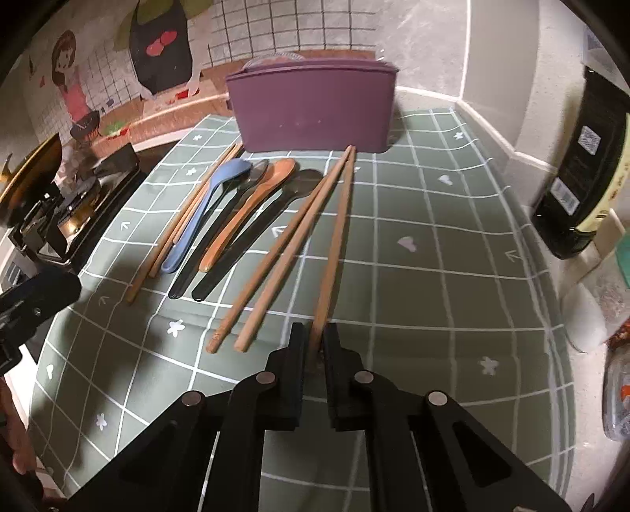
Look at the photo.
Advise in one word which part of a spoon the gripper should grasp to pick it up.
Handle
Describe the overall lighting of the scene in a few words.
Bright, even indoor lighting
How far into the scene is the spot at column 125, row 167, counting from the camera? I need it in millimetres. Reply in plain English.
From the lens, the spot at column 125, row 167 is about 277 mm away.
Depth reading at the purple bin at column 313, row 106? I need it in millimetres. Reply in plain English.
In this image, the depth of the purple bin at column 313, row 106 is roughly 216 mm.
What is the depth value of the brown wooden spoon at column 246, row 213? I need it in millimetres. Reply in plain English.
From the lens, the brown wooden spoon at column 246, row 213 is about 197 mm away.
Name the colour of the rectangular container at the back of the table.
Purple
